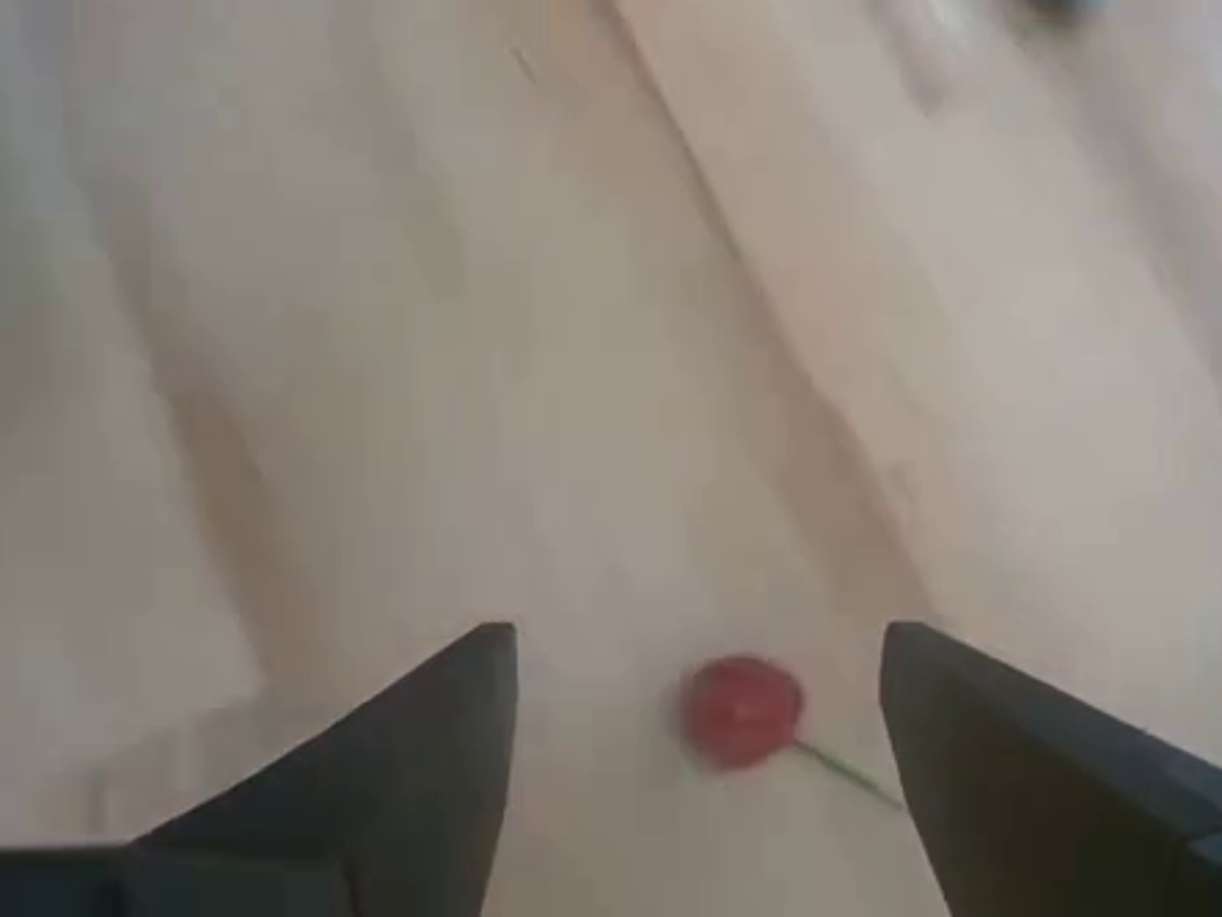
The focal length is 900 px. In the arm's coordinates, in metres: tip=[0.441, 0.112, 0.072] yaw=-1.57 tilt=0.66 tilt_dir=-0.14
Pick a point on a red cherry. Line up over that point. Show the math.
Red cherry: at (738, 711)
Where the gripper would land: (634, 696)
Error right in the image ≈ 0.020 m
Error up in the image ≈ -0.003 m
Image right, in the arm's axes = (cos(yaw), sin(yaw)) = (cos(-1.57), sin(-1.57)) = (0.001, -1.000)
Image up, in the arm's axes = (-sin(yaw), cos(yaw)) = (1.000, 0.001)
Move = error right × image right + error up × image up = 0.020 × (0.001, -1.000) + (-0.003) × (1.000, 0.001) = (-0.003, -0.020) m
Target = tip + move = (0.441, 0.112) + (-0.003, -0.020) = (0.438, 0.092) m
Distance to move = √((-0.003)² + (-0.020)²) = 0.02022 m
Lined up before moving (within 0.02 m)? 0.02022 ≥ 0.02, so no
